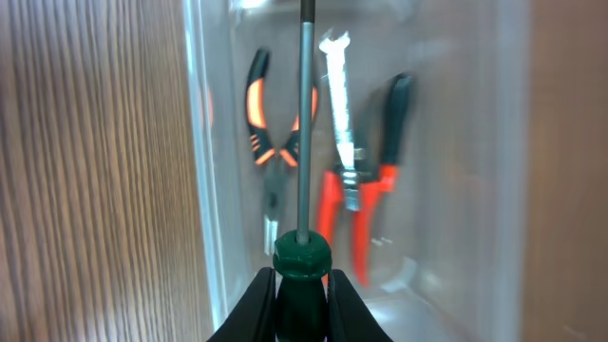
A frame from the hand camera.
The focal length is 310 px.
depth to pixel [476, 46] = 284 mm
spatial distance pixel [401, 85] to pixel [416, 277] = 183 mm
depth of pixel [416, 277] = 299 mm
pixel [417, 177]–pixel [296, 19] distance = 178 mm
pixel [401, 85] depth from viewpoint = 266 mm
